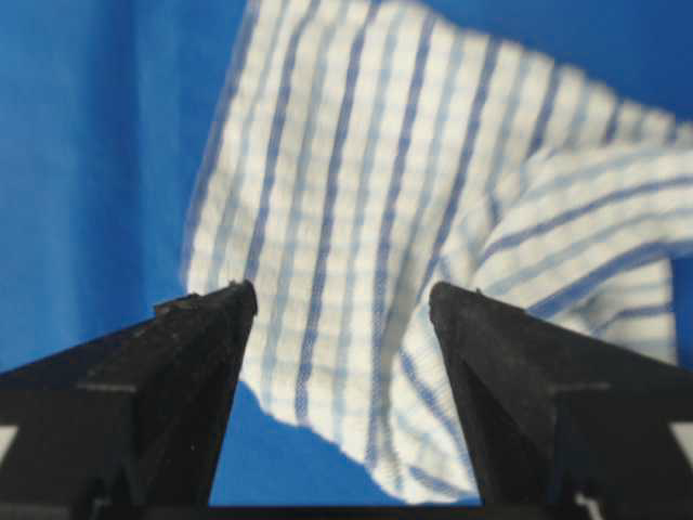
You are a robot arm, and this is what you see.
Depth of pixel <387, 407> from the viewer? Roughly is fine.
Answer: about 269 mm
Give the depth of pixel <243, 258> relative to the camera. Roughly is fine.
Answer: about 282 mm
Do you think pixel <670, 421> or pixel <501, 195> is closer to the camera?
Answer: pixel <670, 421>
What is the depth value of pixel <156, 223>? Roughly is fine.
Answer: about 285 mm
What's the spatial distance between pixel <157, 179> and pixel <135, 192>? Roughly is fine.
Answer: about 10 mm
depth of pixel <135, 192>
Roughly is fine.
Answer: about 288 mm
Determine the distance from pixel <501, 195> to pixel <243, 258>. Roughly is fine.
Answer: about 107 mm
